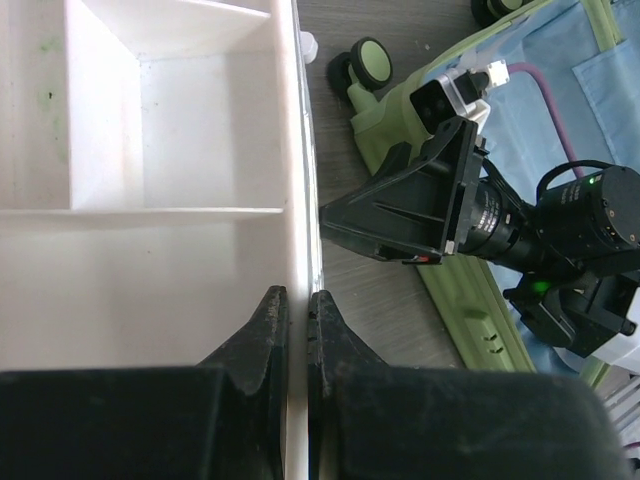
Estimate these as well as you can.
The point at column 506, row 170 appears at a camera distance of 24.8 inches.
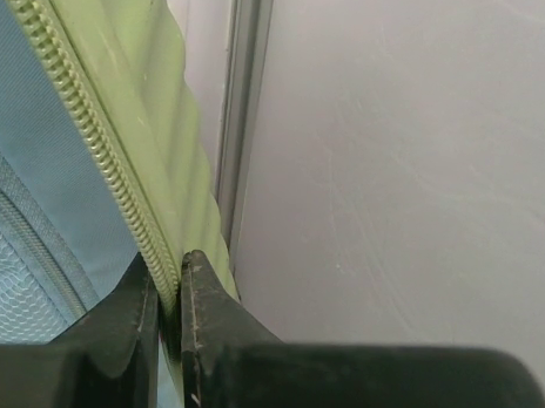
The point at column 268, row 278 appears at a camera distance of 21.4 inches.
